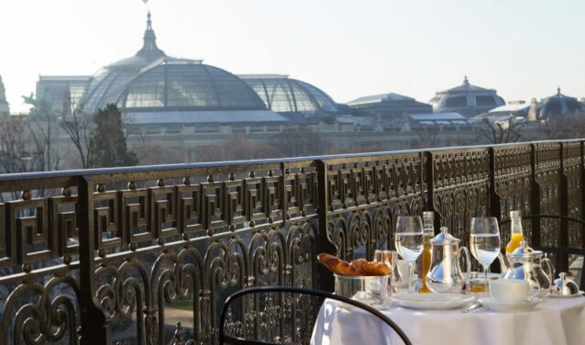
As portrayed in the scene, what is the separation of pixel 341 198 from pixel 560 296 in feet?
7.28

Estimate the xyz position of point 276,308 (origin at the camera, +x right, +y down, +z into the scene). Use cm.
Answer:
(-8, 71, 543)

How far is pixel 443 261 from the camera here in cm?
368

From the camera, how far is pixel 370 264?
3.52m

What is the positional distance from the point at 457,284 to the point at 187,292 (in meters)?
1.19

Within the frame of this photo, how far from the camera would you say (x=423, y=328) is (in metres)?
3.30

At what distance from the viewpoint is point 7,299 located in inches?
127

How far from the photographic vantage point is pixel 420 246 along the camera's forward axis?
3783 mm

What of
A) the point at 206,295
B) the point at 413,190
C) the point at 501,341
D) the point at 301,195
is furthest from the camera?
the point at 413,190

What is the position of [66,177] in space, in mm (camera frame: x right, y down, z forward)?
(-744, 17, 3441)

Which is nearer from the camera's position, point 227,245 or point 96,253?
point 96,253

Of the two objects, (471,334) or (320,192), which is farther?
(320,192)

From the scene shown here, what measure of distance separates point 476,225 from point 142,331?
1.31 meters

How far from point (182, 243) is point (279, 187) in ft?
3.34

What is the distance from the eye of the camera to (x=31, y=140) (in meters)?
64.5

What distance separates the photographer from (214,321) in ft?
14.7

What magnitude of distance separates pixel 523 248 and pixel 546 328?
448 millimetres

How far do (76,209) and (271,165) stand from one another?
1563 mm

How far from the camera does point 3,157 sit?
51312 mm

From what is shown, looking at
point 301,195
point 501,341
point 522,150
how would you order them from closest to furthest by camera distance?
point 501,341, point 301,195, point 522,150

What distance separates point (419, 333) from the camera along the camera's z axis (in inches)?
130

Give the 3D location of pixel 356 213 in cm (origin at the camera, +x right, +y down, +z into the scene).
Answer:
(36, 23, 597)

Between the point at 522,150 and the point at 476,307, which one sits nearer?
the point at 476,307
